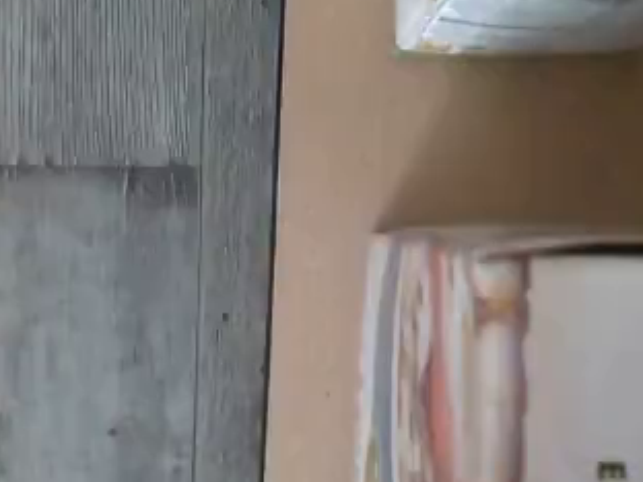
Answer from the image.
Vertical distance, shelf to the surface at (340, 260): 0 mm
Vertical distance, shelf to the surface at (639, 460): 205 mm
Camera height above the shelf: 320 mm
